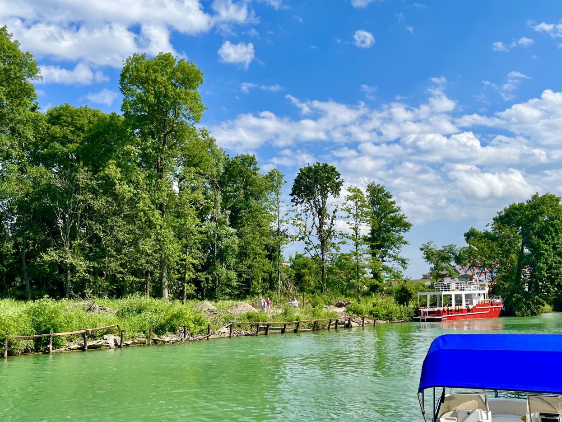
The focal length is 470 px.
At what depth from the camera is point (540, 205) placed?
190 feet

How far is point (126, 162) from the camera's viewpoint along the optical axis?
3780 centimetres

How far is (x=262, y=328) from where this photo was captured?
33559mm

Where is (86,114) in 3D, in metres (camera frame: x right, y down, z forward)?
(-18.49, -9.16, 45.26)

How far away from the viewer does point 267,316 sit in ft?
116

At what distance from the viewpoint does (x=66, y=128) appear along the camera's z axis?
43.1 meters

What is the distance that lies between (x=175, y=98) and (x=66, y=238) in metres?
13.9

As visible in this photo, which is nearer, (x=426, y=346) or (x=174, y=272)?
(x=426, y=346)

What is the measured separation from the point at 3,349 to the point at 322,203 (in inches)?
1492

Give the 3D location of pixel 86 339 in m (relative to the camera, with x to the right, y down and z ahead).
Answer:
(-10.05, 6.66, 24.09)

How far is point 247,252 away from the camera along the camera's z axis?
47.7 m

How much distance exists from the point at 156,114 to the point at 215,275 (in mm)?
15839

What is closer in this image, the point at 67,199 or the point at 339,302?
the point at 67,199

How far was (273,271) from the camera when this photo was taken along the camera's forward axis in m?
50.8

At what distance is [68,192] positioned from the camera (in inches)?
1475

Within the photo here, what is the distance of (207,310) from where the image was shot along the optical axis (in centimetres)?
3311

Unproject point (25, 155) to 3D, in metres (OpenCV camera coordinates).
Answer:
(-20.93, -4.49, 38.85)

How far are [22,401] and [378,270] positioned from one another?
1746 inches

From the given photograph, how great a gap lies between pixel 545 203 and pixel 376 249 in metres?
21.8

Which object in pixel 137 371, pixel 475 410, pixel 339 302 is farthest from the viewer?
pixel 339 302

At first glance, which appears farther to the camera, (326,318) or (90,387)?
(326,318)

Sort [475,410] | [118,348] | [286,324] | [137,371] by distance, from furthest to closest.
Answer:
[286,324]
[118,348]
[137,371]
[475,410]

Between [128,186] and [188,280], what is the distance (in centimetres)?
1312
